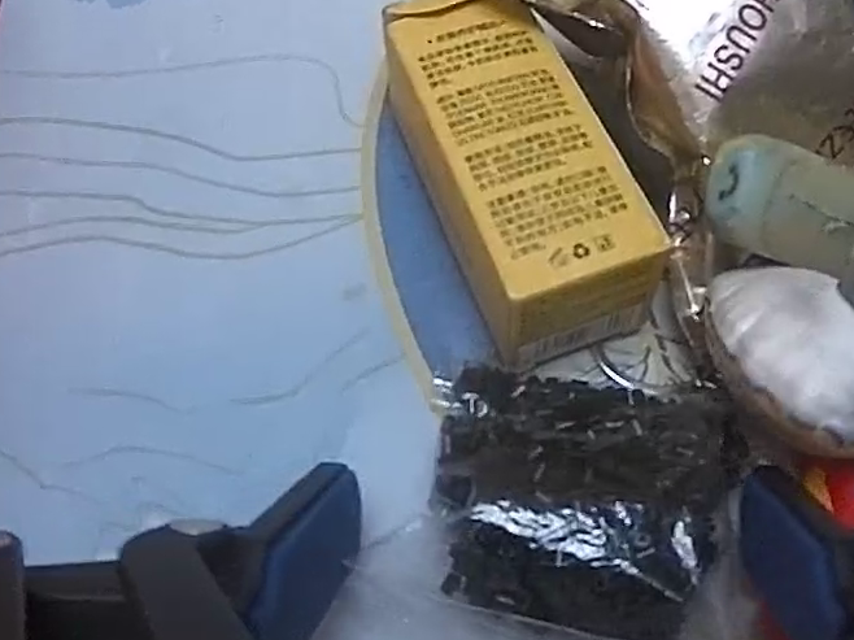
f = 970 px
The estimated depth of the yellow box at column 554, row 233 from the camera is 6.5 in.
Measured across, the black speckled packet at column 576, row 496 comes to 1.8 in.
The black speckled packet at column 576, row 496 is at a depth of 5.7 in.
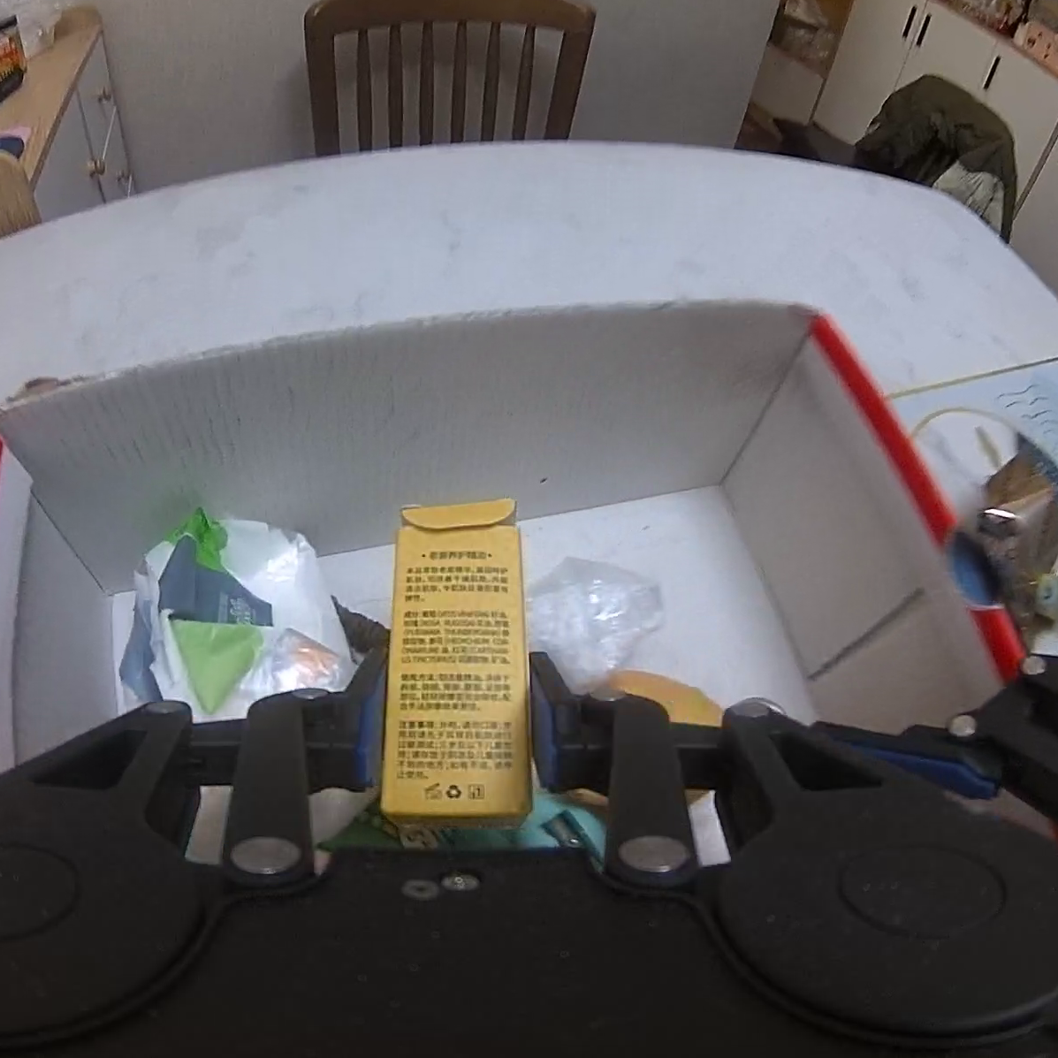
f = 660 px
The estimated depth of the yellow carton from the camera is 5.3 in.
Measured across, the yellow carton comes to 1.1 in.
The plastic bag at column 587, row 612 is at a depth of 8.2 in.
